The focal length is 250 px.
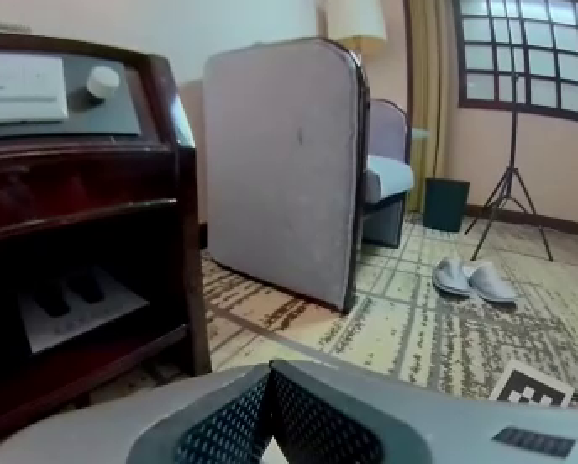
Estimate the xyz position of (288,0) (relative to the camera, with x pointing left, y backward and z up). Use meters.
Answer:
(-0.021, -1.252, 1.421)

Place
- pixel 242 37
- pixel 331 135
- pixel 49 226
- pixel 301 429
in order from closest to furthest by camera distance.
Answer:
pixel 301 429
pixel 49 226
pixel 331 135
pixel 242 37

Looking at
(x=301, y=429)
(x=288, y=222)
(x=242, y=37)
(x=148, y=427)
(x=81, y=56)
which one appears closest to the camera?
(x=148, y=427)

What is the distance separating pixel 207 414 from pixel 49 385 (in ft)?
0.981

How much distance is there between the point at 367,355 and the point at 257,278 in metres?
0.393

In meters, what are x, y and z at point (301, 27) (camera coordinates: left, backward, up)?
(-0.104, -1.426, 1.350)

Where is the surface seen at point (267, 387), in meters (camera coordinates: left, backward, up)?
(0.008, -0.096, -0.065)

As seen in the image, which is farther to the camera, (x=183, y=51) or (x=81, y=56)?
(x=183, y=51)

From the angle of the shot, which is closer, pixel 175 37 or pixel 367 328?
pixel 367 328

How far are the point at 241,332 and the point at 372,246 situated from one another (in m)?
0.800

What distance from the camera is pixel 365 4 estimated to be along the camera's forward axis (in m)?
1.363

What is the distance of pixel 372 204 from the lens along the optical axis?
1.921 ft

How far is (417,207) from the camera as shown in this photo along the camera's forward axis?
6.656ft

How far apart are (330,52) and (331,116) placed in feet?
0.468

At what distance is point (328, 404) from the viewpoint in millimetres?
72

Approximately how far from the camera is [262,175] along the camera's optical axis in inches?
25.83

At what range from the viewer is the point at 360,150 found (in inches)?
20.20

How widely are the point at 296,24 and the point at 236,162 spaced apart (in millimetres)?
1320

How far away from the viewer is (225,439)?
7.1 centimetres

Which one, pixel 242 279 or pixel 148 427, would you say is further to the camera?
pixel 242 279

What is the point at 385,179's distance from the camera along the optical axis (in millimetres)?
597

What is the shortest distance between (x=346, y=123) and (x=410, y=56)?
194.1 cm

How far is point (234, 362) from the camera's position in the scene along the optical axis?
43.3 centimetres
